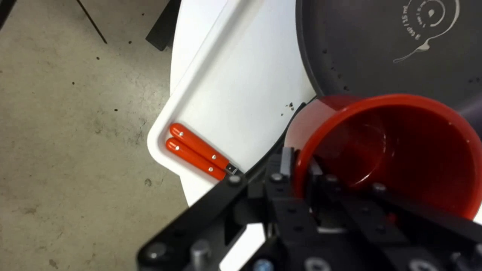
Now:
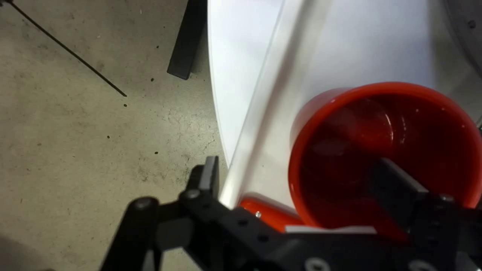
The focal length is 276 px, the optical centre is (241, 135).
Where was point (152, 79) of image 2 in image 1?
[130, 42]
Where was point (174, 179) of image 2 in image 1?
[126, 138]
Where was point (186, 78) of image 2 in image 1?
[161, 49]
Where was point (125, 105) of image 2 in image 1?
[97, 58]
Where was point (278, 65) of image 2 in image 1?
[212, 41]
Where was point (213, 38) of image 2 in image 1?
[180, 14]
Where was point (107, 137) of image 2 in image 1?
[72, 83]
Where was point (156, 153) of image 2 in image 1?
[115, 110]
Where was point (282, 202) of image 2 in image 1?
[198, 131]
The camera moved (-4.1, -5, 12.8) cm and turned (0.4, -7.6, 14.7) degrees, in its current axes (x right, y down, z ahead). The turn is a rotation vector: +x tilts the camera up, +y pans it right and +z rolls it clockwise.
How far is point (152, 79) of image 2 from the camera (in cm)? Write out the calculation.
Same point in image 1: (130, 42)
Lens distortion: small
Without the rotation = (130, 42) rotated by (-0.4, 7.6, -14.7) degrees = (152, 74)
Parallax in y = 74 - 79 = -5 px, too small to triangulate
Depth by eye ≈ 98.9 cm
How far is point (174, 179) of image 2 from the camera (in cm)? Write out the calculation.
Same point in image 1: (126, 138)
Lens distortion: small
Without the rotation = (126, 138) rotated by (-0.4, 7.6, -14.7) degrees = (171, 163)
Parallax in y = 163 - 179 = -16 px
Pixels from centre = 163 - 135 = 28 px
Depth = (focal length · move down - pixels from centre · move ahead) / parallax = (276 · (-5) - 28 · 12.8) / (-16) = (-1380 - 358.4) / (-16) = -1738.4 / (-16) = 108.7 cm
